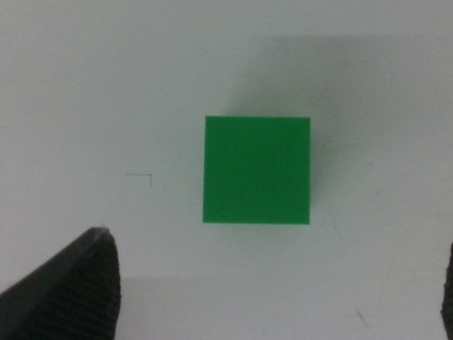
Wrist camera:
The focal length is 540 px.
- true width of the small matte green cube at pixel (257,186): 49 millimetres
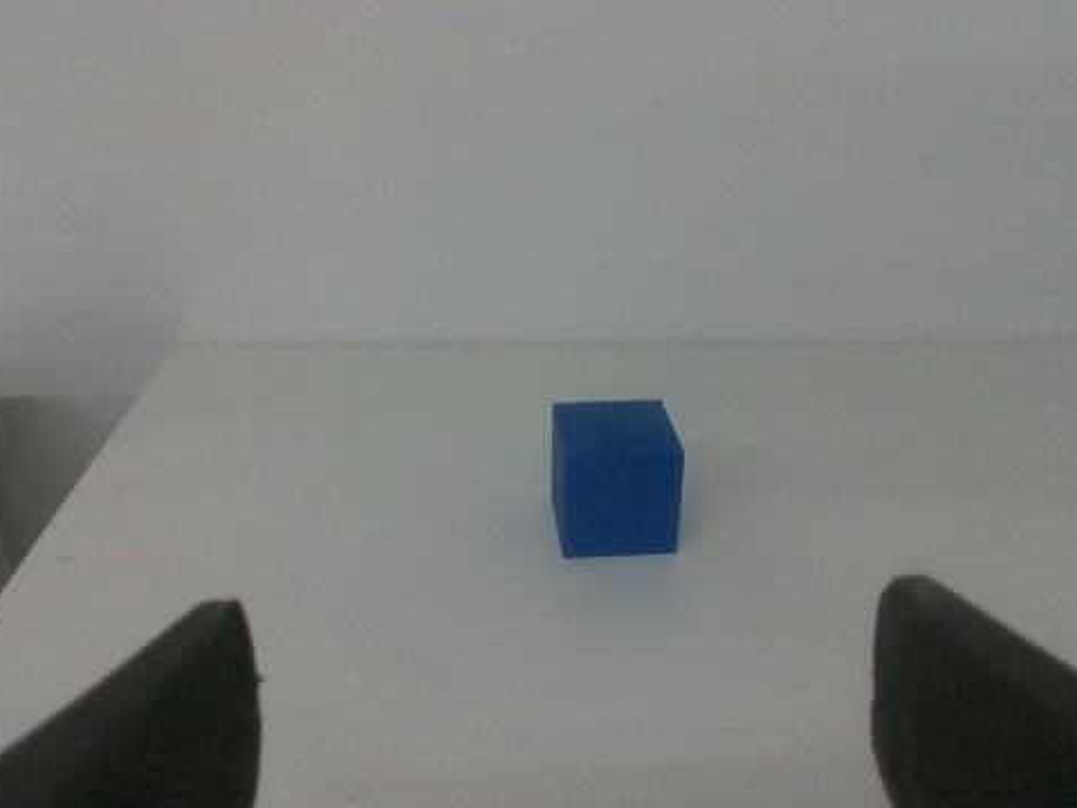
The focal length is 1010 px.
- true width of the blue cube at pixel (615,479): 54 millimetres
